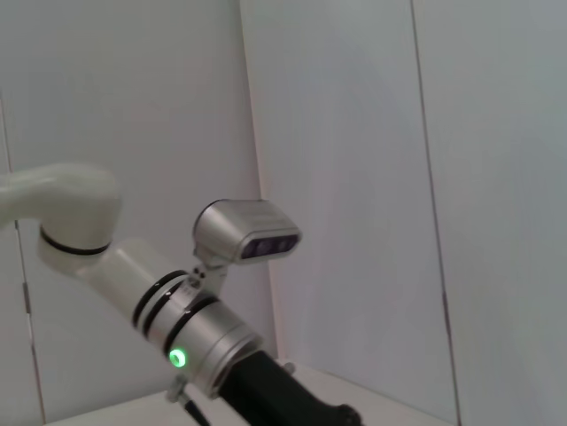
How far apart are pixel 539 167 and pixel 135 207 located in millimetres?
547

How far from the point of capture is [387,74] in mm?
603

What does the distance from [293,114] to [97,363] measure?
1.480 feet

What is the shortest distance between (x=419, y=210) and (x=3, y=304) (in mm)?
543

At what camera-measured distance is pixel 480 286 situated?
524mm

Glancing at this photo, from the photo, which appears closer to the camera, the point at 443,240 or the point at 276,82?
the point at 443,240

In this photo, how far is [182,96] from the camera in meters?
0.819

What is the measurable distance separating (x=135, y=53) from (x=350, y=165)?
1.183ft

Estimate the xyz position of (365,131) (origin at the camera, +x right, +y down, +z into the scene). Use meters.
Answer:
(0.091, -0.099, 0.646)

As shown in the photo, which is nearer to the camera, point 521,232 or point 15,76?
point 521,232

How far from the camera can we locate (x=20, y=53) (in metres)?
0.708

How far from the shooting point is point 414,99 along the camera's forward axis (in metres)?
0.574

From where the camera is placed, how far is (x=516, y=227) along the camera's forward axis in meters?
0.483

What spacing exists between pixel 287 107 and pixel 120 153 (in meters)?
0.250

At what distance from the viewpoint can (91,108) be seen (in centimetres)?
75.3

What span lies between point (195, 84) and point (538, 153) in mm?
534

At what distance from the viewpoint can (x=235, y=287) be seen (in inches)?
34.08

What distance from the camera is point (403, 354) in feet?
2.060

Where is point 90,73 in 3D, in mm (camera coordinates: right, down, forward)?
(-276, -196, 752)

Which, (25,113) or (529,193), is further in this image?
(25,113)

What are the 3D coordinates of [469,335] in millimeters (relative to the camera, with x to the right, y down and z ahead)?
(181, 121, 541)
